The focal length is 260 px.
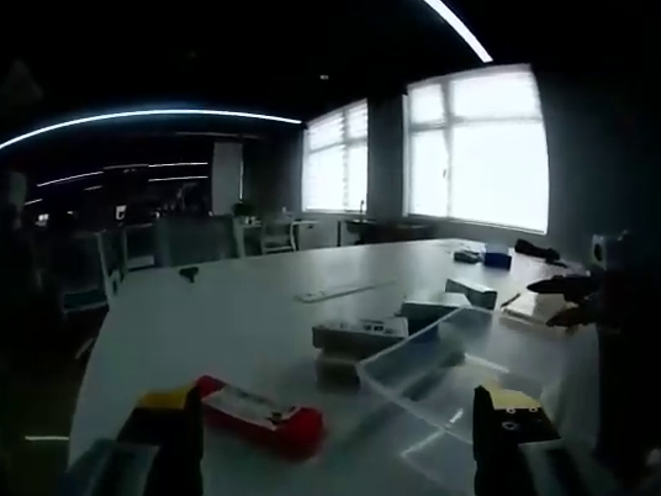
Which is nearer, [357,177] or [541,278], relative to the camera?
[541,278]

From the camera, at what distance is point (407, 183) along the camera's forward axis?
3.029 meters

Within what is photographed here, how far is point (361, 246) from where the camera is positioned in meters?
1.419

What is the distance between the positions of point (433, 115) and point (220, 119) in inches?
162.55

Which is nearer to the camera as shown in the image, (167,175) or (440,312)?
(440,312)

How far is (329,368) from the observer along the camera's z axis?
287 mm

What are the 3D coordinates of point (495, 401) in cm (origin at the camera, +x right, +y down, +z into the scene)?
(6.3, 5.8, 7.2)

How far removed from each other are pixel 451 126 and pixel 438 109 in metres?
0.298

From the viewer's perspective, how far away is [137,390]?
22.3cm

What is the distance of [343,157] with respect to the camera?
4005mm

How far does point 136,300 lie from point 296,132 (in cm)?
518.8

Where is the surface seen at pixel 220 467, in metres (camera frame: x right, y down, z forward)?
(-0.098, 0.182, 0.148)

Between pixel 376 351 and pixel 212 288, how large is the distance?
52.7 cm

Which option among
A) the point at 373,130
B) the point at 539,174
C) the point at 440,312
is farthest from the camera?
the point at 373,130

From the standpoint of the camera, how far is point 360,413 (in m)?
0.230

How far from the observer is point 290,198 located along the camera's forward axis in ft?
17.589

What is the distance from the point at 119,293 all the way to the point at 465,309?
84.9 cm

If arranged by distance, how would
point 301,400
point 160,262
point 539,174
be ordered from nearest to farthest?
1. point 301,400
2. point 160,262
3. point 539,174

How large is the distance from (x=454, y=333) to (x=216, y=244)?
1321mm

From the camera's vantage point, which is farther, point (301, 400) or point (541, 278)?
point (541, 278)

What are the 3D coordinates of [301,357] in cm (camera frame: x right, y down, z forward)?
(-4.2, 15.4, 34.7)

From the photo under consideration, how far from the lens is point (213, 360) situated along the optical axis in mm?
320

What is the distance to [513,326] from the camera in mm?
282
